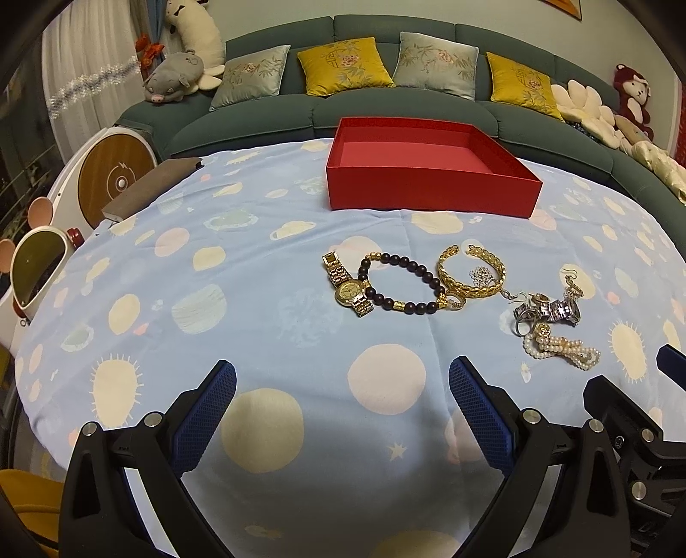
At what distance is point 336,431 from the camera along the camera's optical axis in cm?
13.2

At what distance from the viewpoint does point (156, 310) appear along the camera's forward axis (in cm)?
19.5

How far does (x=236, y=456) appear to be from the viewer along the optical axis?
0.121m

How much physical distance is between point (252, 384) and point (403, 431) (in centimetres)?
9.5

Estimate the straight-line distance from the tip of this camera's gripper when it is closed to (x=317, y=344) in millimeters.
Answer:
44

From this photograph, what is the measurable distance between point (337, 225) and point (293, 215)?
0.054 m

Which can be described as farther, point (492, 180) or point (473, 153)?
point (473, 153)

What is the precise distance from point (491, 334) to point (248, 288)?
0.620 feet

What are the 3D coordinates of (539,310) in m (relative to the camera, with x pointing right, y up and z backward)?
(0.148, -0.017, -0.163)

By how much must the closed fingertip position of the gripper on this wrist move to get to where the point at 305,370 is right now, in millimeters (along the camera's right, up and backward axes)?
(-24, -16, -28)

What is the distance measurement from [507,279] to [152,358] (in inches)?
11.65

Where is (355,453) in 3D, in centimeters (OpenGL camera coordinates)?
(0.6, -8.8, -12.2)

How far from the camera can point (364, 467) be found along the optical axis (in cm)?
11.7

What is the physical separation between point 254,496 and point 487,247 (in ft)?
0.867

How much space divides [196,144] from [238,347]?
1139 mm

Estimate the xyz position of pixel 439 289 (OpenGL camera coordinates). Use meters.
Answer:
(0.071, 0.000, -0.190)

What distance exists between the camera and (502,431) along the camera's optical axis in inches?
2.43

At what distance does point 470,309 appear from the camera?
0.591ft

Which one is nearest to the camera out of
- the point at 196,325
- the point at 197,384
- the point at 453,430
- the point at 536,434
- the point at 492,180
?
the point at 536,434

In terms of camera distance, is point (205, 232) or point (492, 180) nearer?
point (492, 180)

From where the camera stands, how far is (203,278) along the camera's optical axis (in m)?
0.219

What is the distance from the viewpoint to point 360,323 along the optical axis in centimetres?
17.9

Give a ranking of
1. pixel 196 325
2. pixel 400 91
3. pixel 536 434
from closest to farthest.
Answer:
pixel 536 434 → pixel 196 325 → pixel 400 91

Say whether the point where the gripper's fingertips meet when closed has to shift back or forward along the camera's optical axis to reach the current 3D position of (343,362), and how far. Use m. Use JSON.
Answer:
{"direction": "forward", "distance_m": 0.031}

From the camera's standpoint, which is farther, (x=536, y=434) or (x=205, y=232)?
(x=205, y=232)

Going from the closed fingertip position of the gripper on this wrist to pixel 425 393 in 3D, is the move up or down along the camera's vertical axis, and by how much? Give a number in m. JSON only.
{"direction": "down", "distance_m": 0.026}

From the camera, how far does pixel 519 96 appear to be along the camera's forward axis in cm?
83.0
